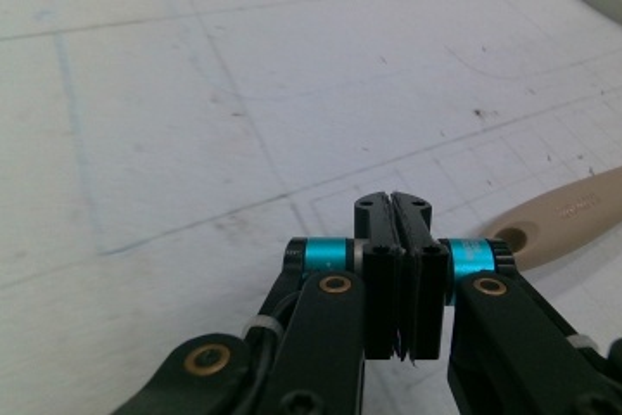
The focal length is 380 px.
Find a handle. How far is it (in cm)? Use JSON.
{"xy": [591, 208], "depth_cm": 14.7}
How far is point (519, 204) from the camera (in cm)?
15.3
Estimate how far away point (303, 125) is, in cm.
16.5
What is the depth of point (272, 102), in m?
0.170
